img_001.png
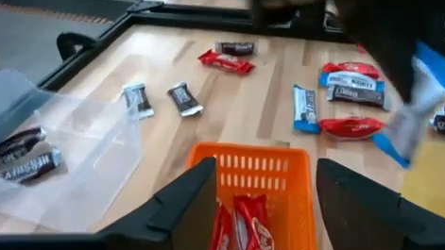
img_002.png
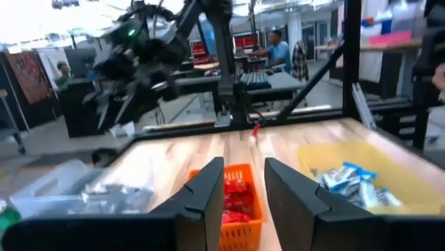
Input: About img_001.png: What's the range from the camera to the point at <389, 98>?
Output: approx. 43.1 centimeters
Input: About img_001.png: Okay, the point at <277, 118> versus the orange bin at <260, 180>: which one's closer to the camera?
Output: the orange bin at <260, 180>
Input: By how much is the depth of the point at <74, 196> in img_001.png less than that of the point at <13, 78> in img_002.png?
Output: 396.3 centimeters
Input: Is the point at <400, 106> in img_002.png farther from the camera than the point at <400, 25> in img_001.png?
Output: yes
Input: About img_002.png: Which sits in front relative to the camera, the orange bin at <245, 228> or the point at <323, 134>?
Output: the orange bin at <245, 228>
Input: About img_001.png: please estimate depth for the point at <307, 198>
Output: approx. 25.4 centimeters
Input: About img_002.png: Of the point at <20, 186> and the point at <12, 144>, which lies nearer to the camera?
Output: the point at <20, 186>
